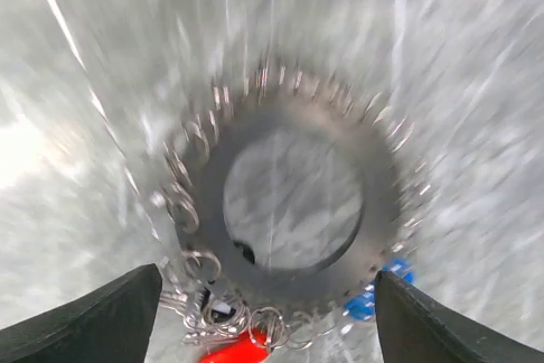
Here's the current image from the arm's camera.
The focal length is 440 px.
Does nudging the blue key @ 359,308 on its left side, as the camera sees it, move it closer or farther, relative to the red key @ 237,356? farther
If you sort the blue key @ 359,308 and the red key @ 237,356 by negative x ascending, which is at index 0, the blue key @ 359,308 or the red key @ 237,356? the blue key
